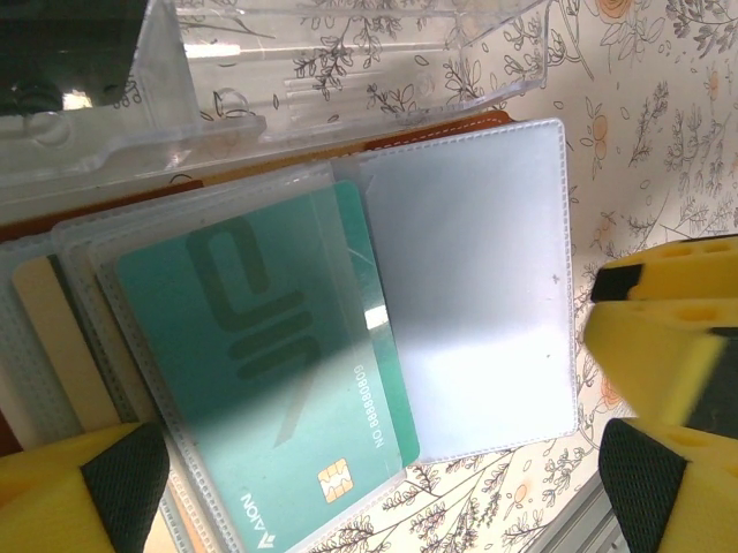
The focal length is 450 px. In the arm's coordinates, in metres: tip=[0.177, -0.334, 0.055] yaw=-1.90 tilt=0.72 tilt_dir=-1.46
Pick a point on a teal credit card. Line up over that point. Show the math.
Teal credit card: at (260, 380)
Going straight down, the gripper lands at: (319, 402)
Error right in the image ≈ -0.015 m
Error up in the image ≈ 0.010 m
Image right, in the arm's axes = (cos(yaw), sin(yaw)) = (cos(-1.90), sin(-1.90)) = (-0.323, -0.946)
Image up, in the arm's axes = (-sin(yaw), cos(yaw)) = (0.946, -0.323)
Move = error right × image right + error up × image up = -0.015 × (-0.323, -0.946) + 0.010 × (0.946, -0.323) = (0.014, 0.011) m
New position = tip + move = (0.177, -0.334) + (0.014, 0.011) = (0.191, -0.323) m
Length of the move = √(0.014² + 0.011²) = 0.018 m
Already lined up (within 0.02 m)? 0.018 < 0.02, so yes
